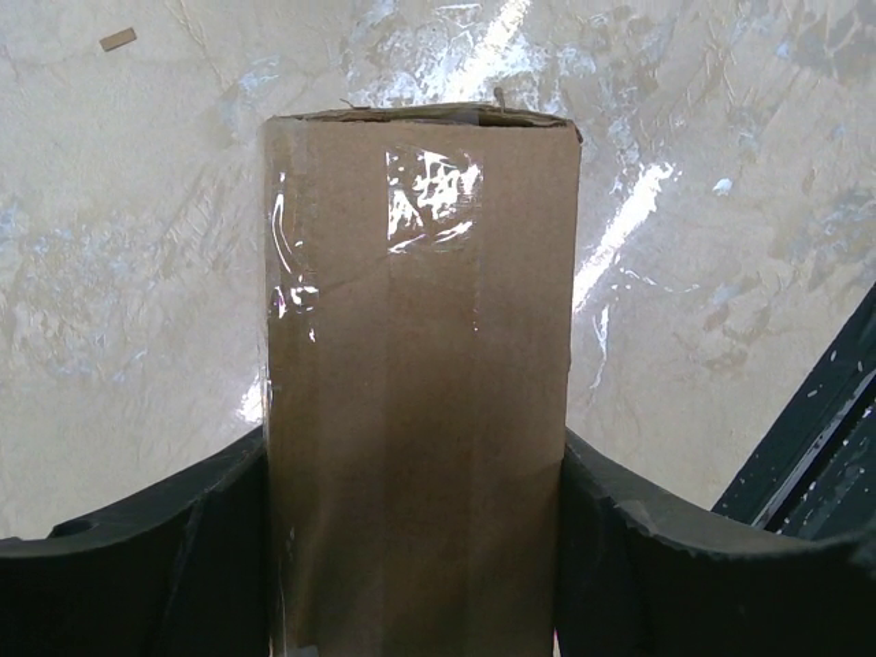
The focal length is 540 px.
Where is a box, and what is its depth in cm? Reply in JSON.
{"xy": [420, 222], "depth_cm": 10.3}
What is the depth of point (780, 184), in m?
0.29
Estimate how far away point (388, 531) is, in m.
0.11
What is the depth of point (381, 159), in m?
0.10
